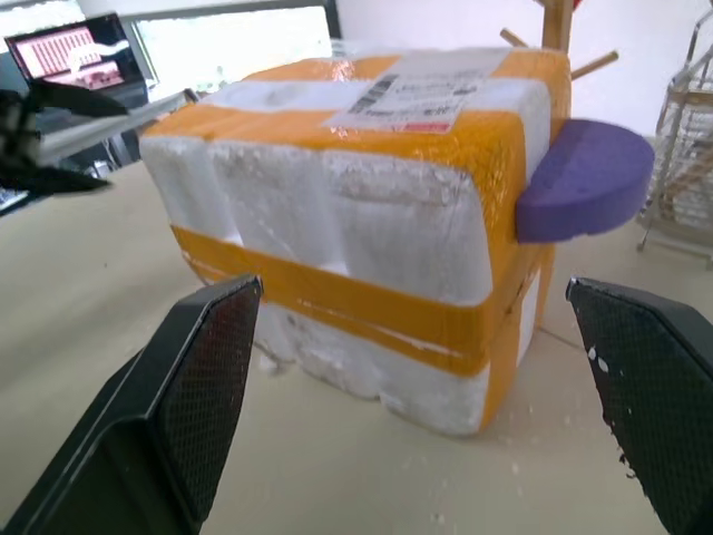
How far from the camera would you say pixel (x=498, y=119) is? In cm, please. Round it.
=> 18 centimetres
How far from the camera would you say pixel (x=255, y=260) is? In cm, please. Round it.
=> 27 centimetres
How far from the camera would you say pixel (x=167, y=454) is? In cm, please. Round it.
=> 6 centimetres
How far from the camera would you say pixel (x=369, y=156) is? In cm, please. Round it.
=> 17 centimetres
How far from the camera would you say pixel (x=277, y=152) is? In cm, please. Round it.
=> 20 centimetres
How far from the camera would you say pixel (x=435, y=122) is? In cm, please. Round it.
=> 19 centimetres
